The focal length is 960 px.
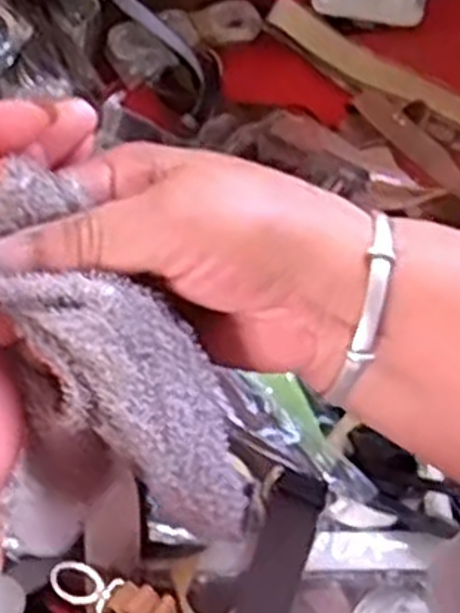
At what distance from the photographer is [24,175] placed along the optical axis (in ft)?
0.921

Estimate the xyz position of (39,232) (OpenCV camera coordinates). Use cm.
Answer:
(-5.5, -2.2, 27.7)

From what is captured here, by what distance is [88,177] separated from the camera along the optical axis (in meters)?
0.297

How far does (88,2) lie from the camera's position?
3.042ft

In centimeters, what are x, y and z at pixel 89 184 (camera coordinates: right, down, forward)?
(-4.3, -3.8, 29.5)

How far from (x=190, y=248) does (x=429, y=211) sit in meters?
0.737

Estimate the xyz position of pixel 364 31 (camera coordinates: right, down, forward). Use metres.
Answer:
(0.149, -0.305, 1.064)

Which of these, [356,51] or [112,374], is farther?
[356,51]

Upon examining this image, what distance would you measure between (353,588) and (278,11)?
2.069ft

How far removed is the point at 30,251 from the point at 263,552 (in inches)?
18.84

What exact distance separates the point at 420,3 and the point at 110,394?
88.3 cm

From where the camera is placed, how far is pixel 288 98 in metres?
1.054

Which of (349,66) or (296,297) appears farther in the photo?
(349,66)

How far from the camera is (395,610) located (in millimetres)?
731

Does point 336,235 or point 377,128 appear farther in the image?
point 377,128

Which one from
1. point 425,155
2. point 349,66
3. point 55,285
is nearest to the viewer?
point 55,285

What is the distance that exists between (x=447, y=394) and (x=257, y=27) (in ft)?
2.686

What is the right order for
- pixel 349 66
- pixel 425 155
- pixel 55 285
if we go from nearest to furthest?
pixel 55 285 < pixel 425 155 < pixel 349 66

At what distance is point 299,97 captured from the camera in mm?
1053

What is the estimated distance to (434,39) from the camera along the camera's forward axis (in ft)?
3.543

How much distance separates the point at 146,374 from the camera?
10.78 inches

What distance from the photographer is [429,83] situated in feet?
3.407

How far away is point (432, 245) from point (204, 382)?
82 millimetres
